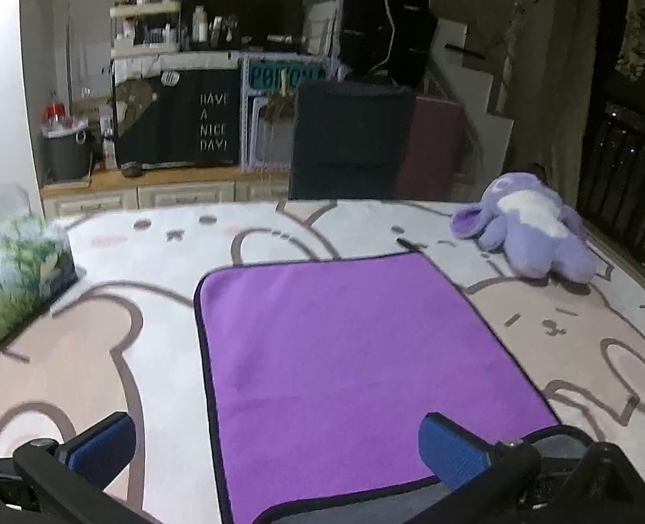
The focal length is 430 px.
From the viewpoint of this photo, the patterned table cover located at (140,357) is 0.336m away.
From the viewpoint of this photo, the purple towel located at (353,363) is 0.361m away.
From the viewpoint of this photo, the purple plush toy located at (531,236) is 0.525m away.
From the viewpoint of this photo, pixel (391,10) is 1.769m away.
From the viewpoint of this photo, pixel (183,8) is 1.717m away.
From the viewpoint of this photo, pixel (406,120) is 1.278m away.
